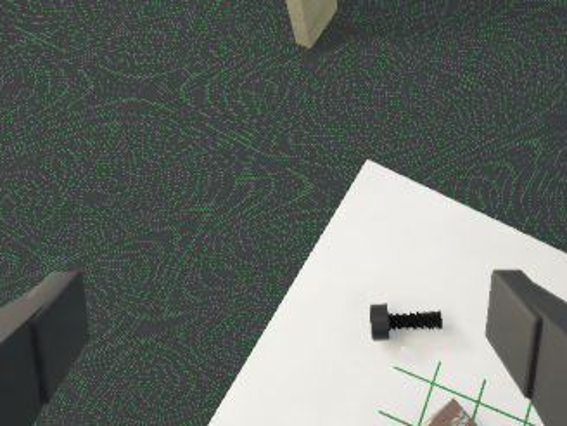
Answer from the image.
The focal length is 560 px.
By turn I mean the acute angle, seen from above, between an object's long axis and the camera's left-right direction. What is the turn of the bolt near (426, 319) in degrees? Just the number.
0
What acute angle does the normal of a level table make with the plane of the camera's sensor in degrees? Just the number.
68
